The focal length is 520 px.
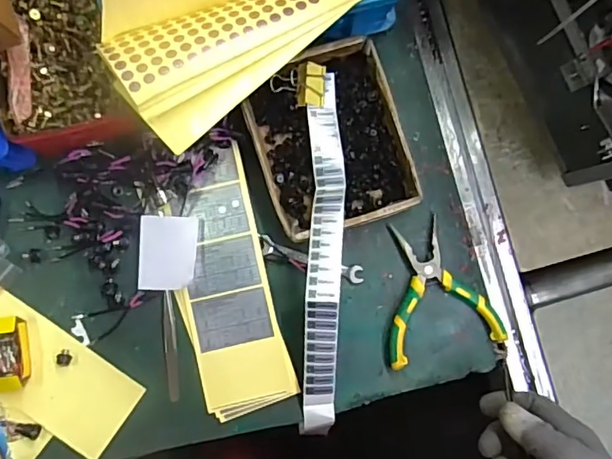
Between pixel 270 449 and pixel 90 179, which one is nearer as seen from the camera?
pixel 90 179

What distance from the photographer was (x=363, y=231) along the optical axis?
1.771 feet

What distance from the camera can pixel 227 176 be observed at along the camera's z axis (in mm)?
532

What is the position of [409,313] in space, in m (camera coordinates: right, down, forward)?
(0.104, 0.085, 0.521)

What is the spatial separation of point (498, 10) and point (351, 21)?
0.557 ft

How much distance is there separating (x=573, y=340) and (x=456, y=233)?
0.184m

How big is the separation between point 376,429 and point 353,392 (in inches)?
27.48

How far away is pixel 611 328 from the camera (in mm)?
574

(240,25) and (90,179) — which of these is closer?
(240,25)

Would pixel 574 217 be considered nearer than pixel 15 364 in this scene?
No

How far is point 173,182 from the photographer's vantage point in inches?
20.40

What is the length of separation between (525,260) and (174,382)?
0.397 metres

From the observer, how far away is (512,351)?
22.37 inches

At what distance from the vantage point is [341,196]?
0.510 meters

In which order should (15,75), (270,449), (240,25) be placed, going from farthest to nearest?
(270,449) → (15,75) → (240,25)

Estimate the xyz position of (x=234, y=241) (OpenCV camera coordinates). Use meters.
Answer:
(-0.073, 0.012, 0.526)

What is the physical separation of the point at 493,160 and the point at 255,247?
28.1cm

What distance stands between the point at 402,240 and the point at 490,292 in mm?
122

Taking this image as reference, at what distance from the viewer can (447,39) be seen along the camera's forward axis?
57.6 centimetres

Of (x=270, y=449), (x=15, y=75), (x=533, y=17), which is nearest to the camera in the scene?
(x=15, y=75)

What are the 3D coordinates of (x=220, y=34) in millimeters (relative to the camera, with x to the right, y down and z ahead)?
(-71, -163, 432)

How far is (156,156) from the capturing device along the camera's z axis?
0.504 meters

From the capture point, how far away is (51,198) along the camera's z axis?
525 millimetres
